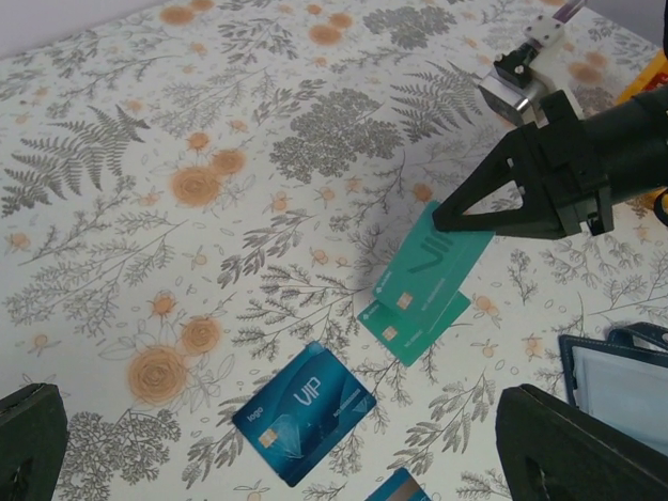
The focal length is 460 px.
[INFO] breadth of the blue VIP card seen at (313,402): 8.5 centimeters
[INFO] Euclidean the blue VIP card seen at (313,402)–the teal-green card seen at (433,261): 13.2 centimeters
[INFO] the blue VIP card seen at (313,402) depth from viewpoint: 32.5 centimeters
